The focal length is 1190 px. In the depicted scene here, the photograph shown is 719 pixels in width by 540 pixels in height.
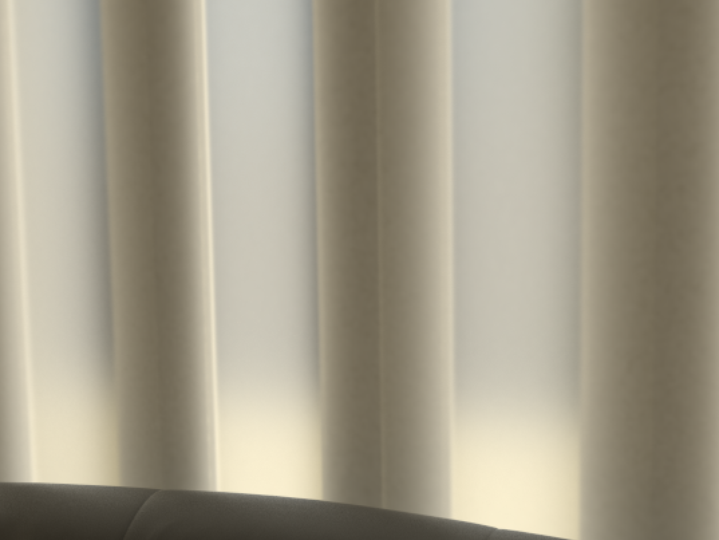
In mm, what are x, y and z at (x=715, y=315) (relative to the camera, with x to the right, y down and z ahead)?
(645, 84, 2231)

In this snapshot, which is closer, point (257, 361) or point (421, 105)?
point (421, 105)

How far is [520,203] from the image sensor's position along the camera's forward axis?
2351 millimetres

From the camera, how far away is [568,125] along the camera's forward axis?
2.31 metres

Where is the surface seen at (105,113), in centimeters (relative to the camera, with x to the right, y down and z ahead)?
(-58, -36, 270)

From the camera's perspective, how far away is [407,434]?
2480 millimetres

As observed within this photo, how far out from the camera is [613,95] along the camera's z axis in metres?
2.27

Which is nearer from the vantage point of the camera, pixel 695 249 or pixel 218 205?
pixel 695 249

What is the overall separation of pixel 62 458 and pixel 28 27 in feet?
3.39

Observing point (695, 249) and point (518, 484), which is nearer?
point (695, 249)

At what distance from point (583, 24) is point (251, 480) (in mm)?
1187

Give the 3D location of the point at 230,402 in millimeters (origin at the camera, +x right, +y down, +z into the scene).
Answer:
(-287, 297, 2634)

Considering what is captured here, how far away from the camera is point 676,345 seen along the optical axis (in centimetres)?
226

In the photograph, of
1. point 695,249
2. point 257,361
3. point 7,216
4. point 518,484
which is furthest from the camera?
point 7,216

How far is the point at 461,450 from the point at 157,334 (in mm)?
751

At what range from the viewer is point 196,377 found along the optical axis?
2.66 m

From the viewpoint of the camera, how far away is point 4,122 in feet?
9.22

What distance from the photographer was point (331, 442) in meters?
2.55

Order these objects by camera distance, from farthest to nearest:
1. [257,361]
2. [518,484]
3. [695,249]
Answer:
[257,361] → [518,484] → [695,249]

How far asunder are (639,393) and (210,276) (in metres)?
0.94

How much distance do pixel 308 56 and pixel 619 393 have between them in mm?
924

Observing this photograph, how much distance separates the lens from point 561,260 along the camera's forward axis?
2329 mm

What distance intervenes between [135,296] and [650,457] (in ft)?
3.86
